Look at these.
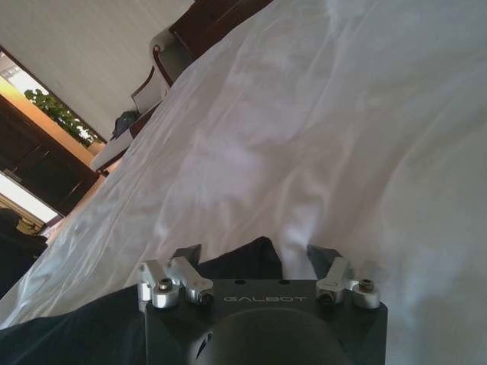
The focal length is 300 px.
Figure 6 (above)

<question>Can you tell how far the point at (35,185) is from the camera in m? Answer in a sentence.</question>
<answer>It's 4.22 m away.</answer>
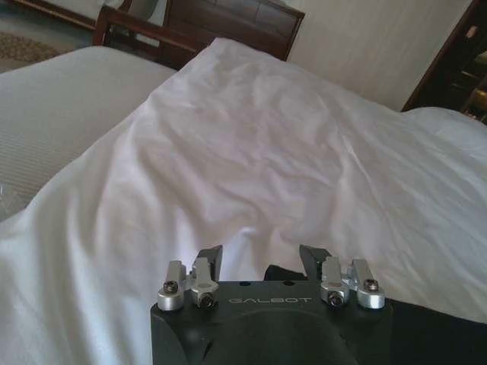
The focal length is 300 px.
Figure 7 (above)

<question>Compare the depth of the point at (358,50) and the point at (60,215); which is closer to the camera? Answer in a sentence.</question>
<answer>The point at (60,215) is nearer.</answer>
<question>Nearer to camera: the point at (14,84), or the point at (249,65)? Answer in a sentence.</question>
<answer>Pretty sure it's the point at (14,84).</answer>
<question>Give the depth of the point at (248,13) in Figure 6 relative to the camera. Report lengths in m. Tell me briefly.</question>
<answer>Around 2.62 m.</answer>
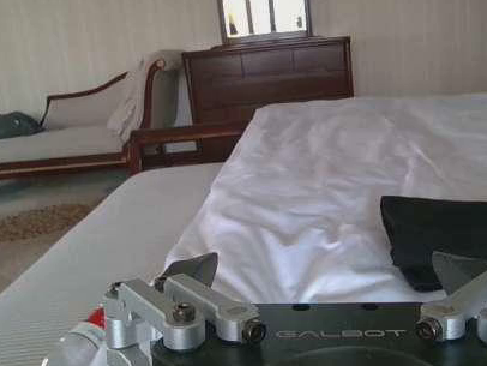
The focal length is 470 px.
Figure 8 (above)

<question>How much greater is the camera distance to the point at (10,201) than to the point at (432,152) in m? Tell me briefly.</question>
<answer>Roughly 2.51 m farther from the camera.</answer>
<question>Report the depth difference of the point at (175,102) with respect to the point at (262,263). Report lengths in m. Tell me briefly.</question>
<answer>3.00 m farther.</answer>
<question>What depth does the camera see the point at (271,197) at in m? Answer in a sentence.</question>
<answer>I'd say 0.76 m.</answer>
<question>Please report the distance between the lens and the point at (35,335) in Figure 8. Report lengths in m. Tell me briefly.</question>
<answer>Close to 0.81 m.</answer>
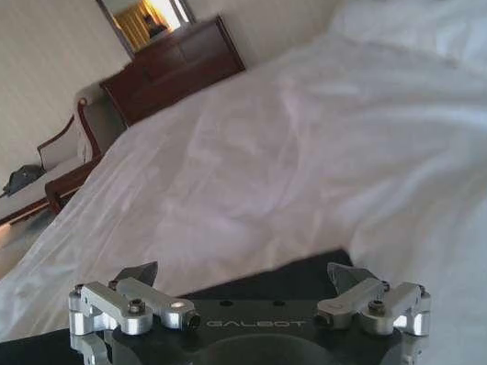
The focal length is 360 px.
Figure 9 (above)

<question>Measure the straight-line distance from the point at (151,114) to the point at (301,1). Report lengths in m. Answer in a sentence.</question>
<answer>It comes to 1.66 m.</answer>
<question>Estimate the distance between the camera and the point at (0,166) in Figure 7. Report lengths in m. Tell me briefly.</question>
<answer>About 0.50 m.</answer>
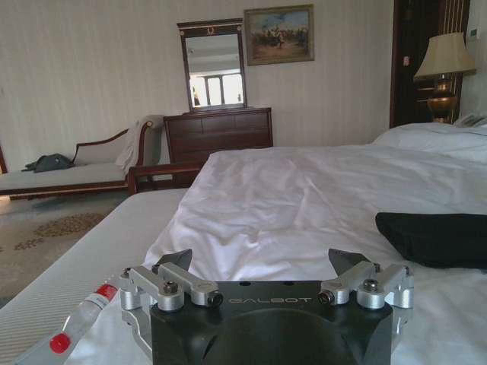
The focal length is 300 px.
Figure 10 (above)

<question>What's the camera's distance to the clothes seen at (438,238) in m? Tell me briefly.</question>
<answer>About 0.50 m from the camera.</answer>
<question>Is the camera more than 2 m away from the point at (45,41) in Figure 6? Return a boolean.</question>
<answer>True</answer>
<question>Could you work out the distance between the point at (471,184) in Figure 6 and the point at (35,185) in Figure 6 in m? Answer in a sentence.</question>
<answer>It's about 5.10 m.</answer>
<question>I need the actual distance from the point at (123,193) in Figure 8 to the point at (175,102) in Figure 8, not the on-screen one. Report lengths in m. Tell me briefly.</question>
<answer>Approximately 2.10 m.</answer>
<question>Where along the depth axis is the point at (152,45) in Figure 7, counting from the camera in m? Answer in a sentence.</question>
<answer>The depth is 2.78 m.</answer>
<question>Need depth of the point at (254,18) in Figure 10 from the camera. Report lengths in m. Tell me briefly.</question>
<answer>3.46 m.</answer>
